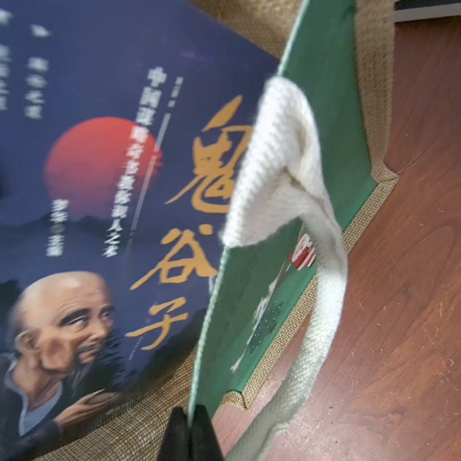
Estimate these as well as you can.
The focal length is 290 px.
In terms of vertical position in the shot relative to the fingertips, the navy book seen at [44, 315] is further up.
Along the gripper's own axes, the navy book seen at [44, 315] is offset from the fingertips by 2.8 inches to the left, 0.3 inches up and 1.8 inches forward.
